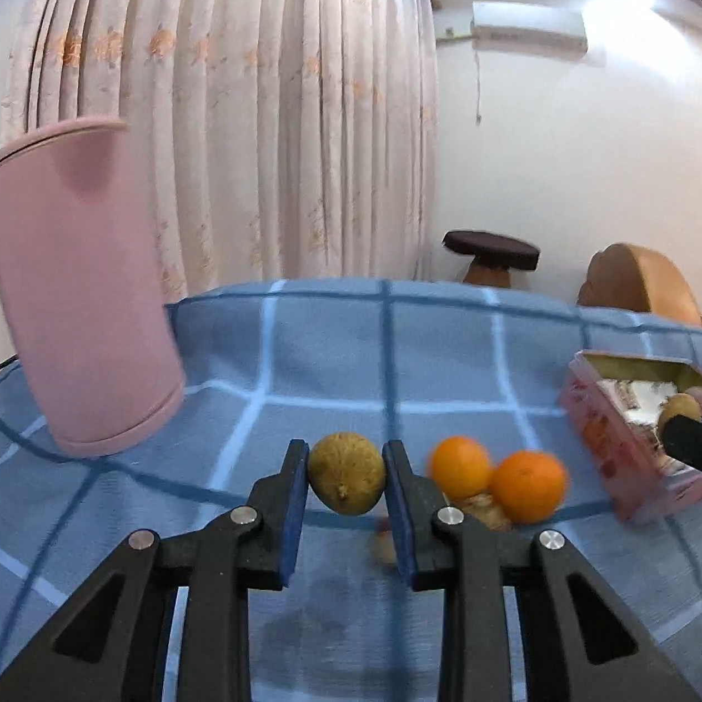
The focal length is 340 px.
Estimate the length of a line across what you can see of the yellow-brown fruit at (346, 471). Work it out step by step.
True size ≈ 2.8 cm
Endpoints: (346, 431), (346, 515)
Size in the image = 515 − 431 = 84 px
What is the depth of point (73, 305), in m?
0.158
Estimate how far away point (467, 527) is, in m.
0.071
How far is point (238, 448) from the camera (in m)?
0.213
